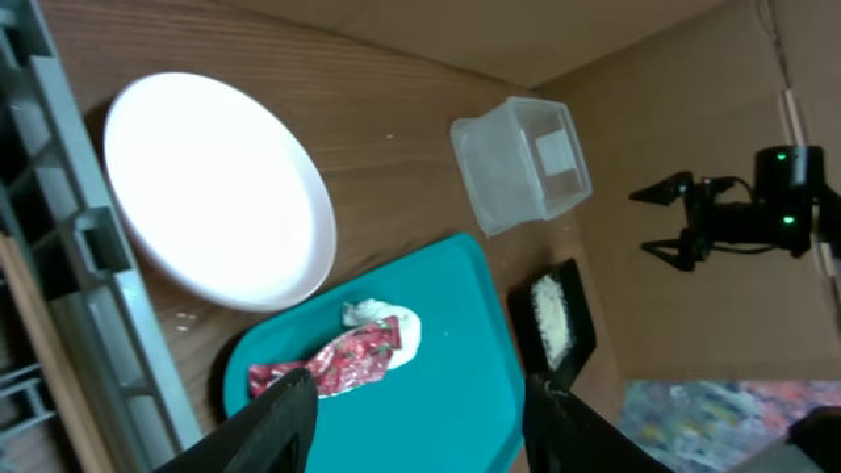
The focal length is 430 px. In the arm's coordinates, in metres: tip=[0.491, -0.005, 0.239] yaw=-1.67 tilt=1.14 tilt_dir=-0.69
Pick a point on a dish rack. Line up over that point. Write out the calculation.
Dish rack: at (57, 205)
Where the gripper would land: (129, 398)
Error right in the image: about -0.049 m
Error up in the image: about 0.083 m
Image right, in the arm's axes = (cos(yaw), sin(yaw)) = (cos(-1.67), sin(-1.67)) = (-0.099, -0.995)
Image up, in the arm's axes = (-sin(yaw), cos(yaw)) = (0.995, -0.099)
Move = error right * image right + error up * image up = -0.049 * (-0.099, -0.995) + 0.083 * (0.995, -0.099) = (0.087, 0.041) m
Goal = tip + move = (0.491, -0.005) + (0.087, 0.041) = (0.578, 0.036) m
Length of the move = sqrt(0.087^2 + 0.041^2) = 0.096 m
Already lined up (within 0.02 m)? 0.096 >= 0.02, so no
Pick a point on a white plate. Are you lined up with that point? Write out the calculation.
White plate: at (220, 191)
Where the gripper would land: (129, 398)
Error right in the image: about 0.049 m
Error up in the image: about 0.156 m
Image right, in the arm's axes = (cos(yaw), sin(yaw)) = (cos(-1.67), sin(-1.67)) = (-0.099, -0.995)
Image up, in the arm's axes = (-sin(yaw), cos(yaw)) = (0.995, -0.099)
Move = error right * image right + error up * image up = 0.049 * (-0.099, -0.995) + 0.156 * (0.995, -0.099) = (0.150, -0.064) m
Goal = tip + move = (0.491, -0.005) + (0.150, -0.064) = (0.641, -0.069) m
Length of the move = sqrt(0.150^2 + (-0.064)^2) = 0.163 m
Lined up (within 0.02 m)? 0.163 >= 0.02, so no
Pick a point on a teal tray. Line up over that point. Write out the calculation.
Teal tray: at (427, 421)
Where the gripper would land: (129, 398)
Error right in the image: about 0.312 m
Error up in the image: about -0.009 m
Image right, in the arm's axes = (cos(yaw), sin(yaw)) = (cos(-1.67), sin(-1.67)) = (-0.099, -0.995)
Image up, in the arm's axes = (-sin(yaw), cos(yaw)) = (0.995, -0.099)
Move = error right * image right + error up * image up = 0.312 * (-0.099, -0.995) + (-0.009) * (0.995, -0.099) = (-0.040, -0.310) m
Goal = tip + move = (0.491, -0.005) + (-0.040, -0.310) = (0.451, -0.315) m
Length of the move = sqrt((-0.040)^2 + (-0.310)^2) = 0.313 m
Already lined up (within 0.02 m)? 0.313 >= 0.02, so no
